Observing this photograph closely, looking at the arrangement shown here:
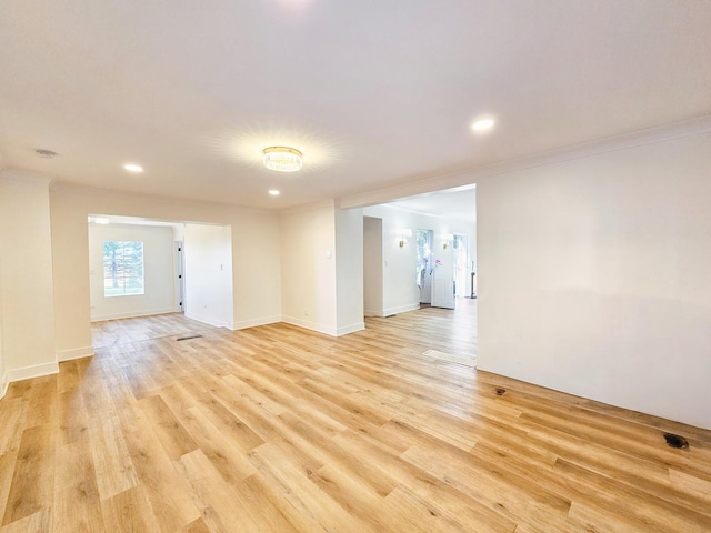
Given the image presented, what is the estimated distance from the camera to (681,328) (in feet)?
7.97

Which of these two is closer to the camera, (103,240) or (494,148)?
(494,148)

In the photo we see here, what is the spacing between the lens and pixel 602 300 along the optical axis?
9.12 feet

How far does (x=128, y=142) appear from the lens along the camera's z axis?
103 inches

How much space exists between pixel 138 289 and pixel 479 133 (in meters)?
8.70

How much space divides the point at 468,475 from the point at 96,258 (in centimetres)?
889

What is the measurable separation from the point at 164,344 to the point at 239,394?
269 cm

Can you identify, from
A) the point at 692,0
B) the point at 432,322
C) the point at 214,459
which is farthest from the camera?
the point at 432,322

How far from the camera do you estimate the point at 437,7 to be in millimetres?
1232

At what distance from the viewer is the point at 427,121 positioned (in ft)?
7.40

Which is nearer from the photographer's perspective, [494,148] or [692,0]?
[692,0]

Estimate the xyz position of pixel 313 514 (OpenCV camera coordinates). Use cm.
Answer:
(-23, 136, 157)

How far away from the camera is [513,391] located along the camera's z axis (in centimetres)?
303

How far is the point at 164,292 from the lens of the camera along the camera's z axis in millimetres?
7934

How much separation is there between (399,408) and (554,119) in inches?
109

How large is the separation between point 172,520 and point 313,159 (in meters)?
3.00

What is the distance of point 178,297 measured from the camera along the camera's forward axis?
809 cm

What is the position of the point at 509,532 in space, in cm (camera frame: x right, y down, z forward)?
(78, 136, 146)

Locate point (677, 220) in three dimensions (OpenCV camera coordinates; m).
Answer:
(2.72, -0.39, 2.43)

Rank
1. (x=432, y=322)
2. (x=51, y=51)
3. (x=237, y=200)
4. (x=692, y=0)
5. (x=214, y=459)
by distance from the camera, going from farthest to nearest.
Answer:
1. (x=432, y=322)
2. (x=237, y=200)
3. (x=214, y=459)
4. (x=51, y=51)
5. (x=692, y=0)

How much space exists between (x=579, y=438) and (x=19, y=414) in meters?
4.84

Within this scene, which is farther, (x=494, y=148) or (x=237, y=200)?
(x=237, y=200)

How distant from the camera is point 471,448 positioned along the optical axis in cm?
212
